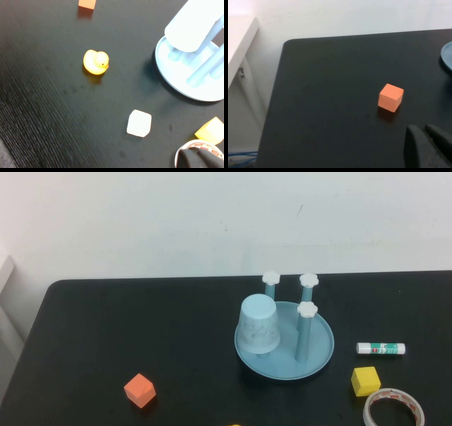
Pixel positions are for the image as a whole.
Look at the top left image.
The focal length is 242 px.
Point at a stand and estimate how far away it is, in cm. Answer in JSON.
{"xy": [179, 81], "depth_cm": 50.9}
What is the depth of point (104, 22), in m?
0.54
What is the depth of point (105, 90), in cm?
46.0
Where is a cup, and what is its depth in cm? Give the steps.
Location: (193, 28)
Edge pixels: (181, 8), (209, 30)
Apparent span = √((209 - 181)² + (30 - 8)²) = 36 px
True span ≈ 6.3 cm
Distance = focal length · true span / apparent span = 242 · 6.3 / 36 = 42.3 cm
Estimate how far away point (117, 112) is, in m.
0.44
